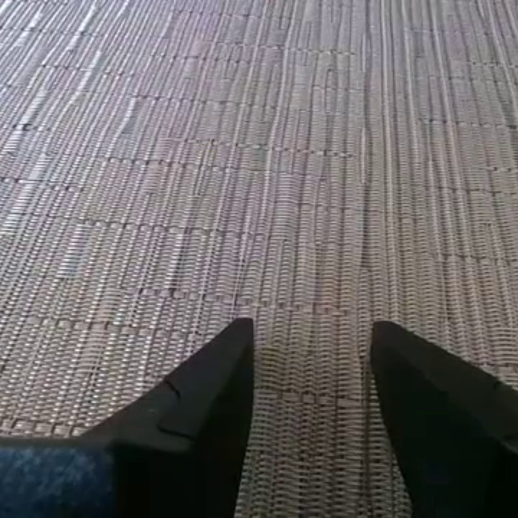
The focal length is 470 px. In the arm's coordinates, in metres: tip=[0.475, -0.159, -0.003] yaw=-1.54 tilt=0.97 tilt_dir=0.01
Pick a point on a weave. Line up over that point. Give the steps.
Weave: pixel (308, 289)
Going straight down, the gripper lands at: (306, 367)
Offset right in the image: about 0.002 m
Offset up in the image: about 0.024 m
Image right, in the arm's axes = (cos(yaw), sin(yaw)) = (cos(-1.54), sin(-1.54)) = (0.031, -1.000)
Image up, in the arm's axes = (-sin(yaw), cos(yaw)) = (1.000, 0.031)
Move = offset right * image right + offset up * image up = 0.002 * (0.031, -1.000) + 0.024 * (1.000, 0.031) = (0.024, -0.001) m
New position = tip + move = (0.475, -0.159) + (0.024, -0.001) = (0.499, -0.160) m
Length of the move = sqrt(0.024^2 + (-0.001)^2) = 0.024 m
Lined up before the move (within 0.02 m)? 0.024 >= 0.02, so no
